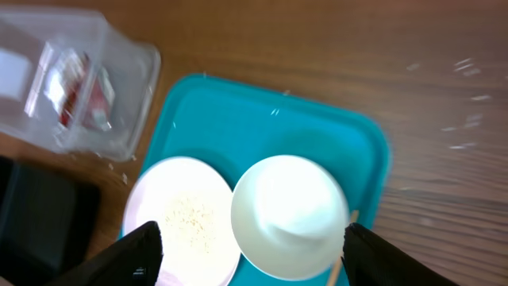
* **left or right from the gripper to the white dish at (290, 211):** right
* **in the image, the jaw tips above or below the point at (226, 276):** above
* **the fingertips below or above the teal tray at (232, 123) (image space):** below
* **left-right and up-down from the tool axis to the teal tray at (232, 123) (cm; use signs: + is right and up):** -3, -5
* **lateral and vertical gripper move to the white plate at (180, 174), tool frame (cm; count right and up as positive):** -10, -12
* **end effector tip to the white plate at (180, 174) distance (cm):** 28
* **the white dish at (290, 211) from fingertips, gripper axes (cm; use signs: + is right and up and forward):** 4, -12, 16
